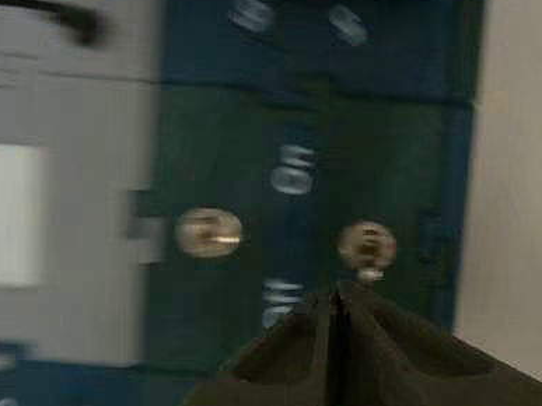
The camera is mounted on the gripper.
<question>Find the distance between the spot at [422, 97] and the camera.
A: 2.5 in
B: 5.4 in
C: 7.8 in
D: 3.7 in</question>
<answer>C</answer>
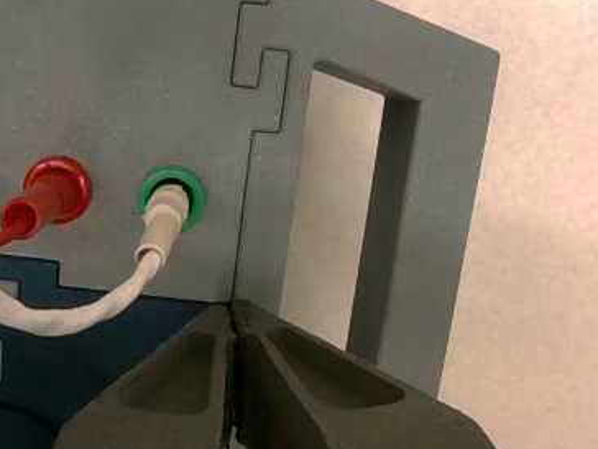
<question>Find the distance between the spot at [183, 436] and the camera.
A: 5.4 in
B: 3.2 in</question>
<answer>B</answer>
